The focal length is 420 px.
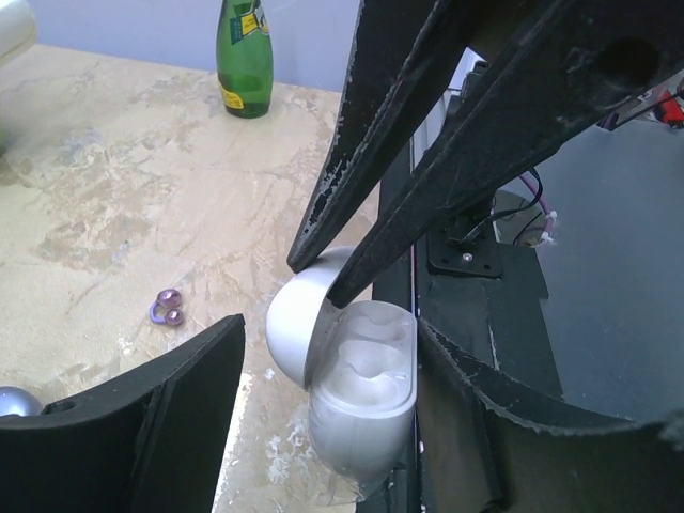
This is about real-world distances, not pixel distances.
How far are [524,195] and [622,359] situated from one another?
0.216 m

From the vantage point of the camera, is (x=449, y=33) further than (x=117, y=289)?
No

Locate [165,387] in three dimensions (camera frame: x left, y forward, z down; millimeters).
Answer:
(40, 90, 28)

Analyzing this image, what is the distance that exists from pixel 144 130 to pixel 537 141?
1.723 feet

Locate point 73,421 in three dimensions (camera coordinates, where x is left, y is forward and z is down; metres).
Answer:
(0.041, 0.062, 0.024)

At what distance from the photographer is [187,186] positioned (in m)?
0.436

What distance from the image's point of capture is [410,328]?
12.1cm

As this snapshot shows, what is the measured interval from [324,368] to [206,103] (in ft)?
1.788

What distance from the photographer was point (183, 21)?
0.604 metres

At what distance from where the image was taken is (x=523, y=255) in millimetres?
415

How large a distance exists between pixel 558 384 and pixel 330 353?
0.932 ft

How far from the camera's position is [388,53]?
7.1 centimetres

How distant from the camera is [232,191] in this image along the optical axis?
0.440 meters

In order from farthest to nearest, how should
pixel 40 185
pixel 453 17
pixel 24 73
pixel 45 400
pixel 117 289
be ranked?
pixel 24 73 → pixel 40 185 → pixel 117 289 → pixel 45 400 → pixel 453 17

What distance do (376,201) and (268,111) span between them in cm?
21.6

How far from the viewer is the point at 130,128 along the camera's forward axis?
0.492 meters

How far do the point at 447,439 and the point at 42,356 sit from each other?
1.029 ft

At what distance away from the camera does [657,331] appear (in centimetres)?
37.0

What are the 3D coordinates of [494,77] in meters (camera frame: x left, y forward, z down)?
(-0.023, 0.065, -0.029)

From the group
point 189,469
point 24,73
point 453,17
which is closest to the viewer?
point 453,17

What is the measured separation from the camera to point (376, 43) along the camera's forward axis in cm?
7.1

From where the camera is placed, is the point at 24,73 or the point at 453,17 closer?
the point at 453,17

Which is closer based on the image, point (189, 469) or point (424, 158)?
point (424, 158)
